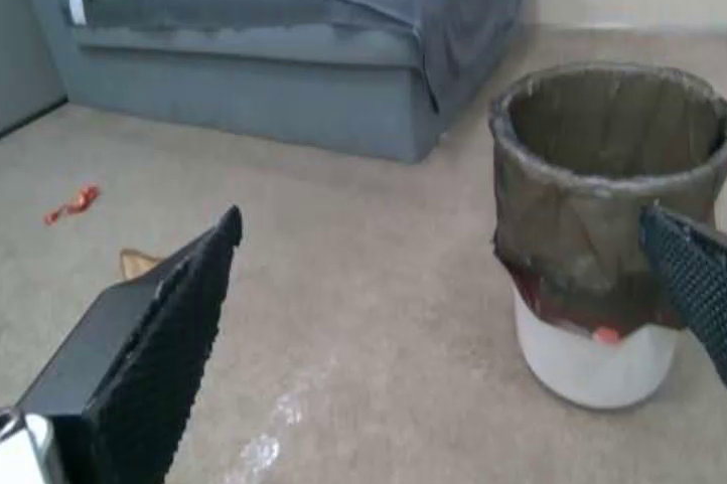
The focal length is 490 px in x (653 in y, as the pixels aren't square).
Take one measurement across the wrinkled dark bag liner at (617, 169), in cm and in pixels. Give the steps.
Real size ≈ 27.1 cm
Edge pixels: (617, 64), (617, 330)
Size in the image = 330 − 64 = 266 px
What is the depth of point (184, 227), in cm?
103.9
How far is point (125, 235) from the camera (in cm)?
104.6
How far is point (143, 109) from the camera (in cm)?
155.2
